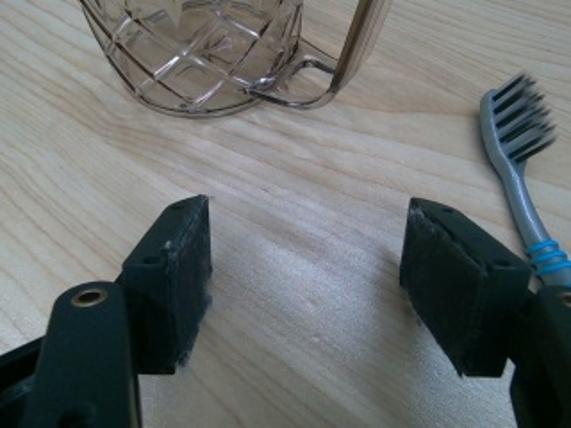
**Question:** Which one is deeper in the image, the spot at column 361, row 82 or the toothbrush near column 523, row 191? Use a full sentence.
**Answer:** Between the spot at column 361, row 82 and the toothbrush near column 523, row 191, the one that lies farther from the camera is the spot at column 361, row 82.

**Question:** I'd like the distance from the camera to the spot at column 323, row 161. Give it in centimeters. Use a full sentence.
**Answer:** Looking through the camera, the spot at column 323, row 161 is about 12.7 centimeters away.

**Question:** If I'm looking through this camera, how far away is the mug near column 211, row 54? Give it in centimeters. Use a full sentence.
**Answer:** Along the camera's viewing axis, the mug near column 211, row 54 is 11.4 centimeters out.

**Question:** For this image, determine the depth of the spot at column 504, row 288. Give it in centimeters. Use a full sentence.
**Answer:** Along the camera's viewing axis, the spot at column 504, row 288 is 6.6 centimeters out.

